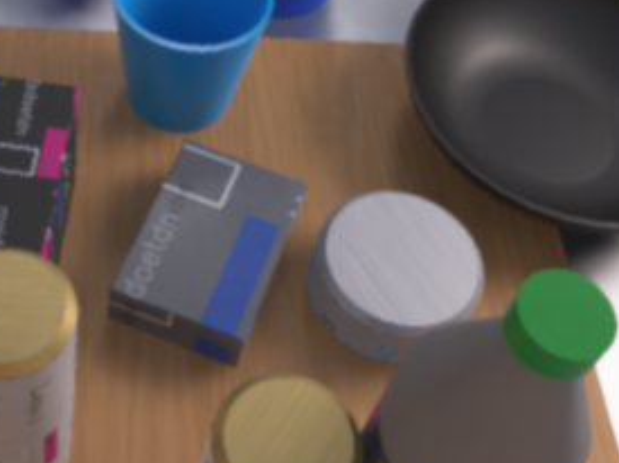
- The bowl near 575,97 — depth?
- about 68 centimeters
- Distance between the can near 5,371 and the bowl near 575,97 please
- about 42 centimeters
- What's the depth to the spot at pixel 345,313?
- about 54 centimeters
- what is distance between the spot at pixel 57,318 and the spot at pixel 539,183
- about 34 centimeters
